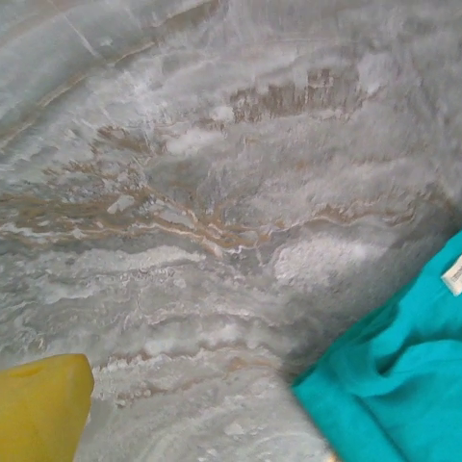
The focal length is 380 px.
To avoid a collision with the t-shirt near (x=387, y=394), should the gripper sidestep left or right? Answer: Left.
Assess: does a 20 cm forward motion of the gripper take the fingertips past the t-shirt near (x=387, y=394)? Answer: Yes.
